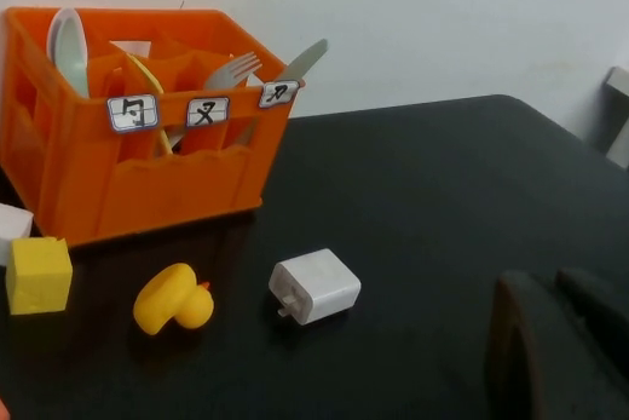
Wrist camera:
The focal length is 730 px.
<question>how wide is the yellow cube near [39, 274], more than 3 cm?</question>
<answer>yes</answer>
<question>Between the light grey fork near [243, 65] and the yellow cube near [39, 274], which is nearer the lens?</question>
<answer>the yellow cube</answer>
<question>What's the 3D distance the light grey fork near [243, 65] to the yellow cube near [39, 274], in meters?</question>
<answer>0.237 m</answer>
